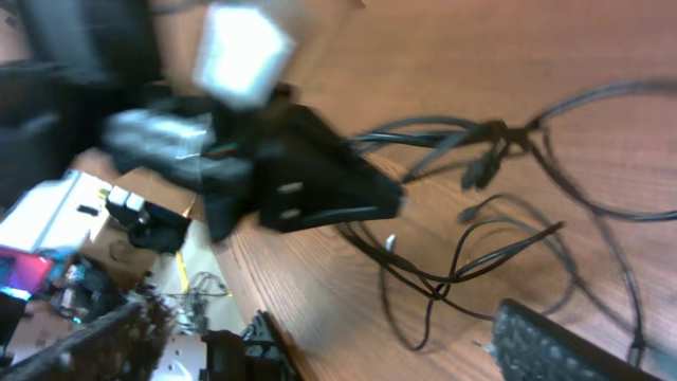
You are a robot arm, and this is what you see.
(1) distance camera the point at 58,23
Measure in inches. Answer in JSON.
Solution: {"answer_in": 6.5}
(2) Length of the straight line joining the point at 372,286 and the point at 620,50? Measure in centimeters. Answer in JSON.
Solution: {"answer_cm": 43.1}
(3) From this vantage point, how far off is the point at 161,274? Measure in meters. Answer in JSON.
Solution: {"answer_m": 3.655}
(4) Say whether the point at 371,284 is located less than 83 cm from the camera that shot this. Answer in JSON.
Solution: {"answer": true}
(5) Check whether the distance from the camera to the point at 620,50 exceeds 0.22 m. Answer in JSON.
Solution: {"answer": true}
